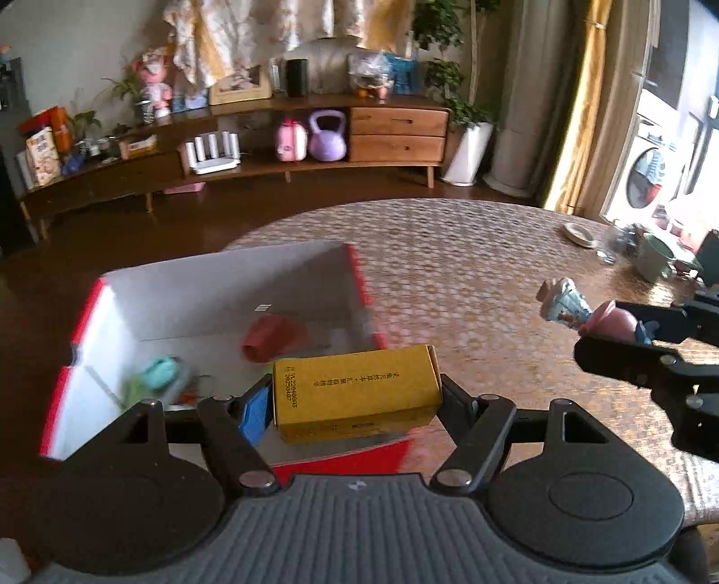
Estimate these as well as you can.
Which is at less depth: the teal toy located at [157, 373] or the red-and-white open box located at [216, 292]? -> teal toy
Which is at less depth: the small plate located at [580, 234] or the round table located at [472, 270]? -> round table
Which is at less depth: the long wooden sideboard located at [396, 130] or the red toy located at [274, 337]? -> red toy
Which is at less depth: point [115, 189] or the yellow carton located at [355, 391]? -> yellow carton located at [355, 391]
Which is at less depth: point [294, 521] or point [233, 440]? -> point [294, 521]
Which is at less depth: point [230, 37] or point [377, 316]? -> point [377, 316]
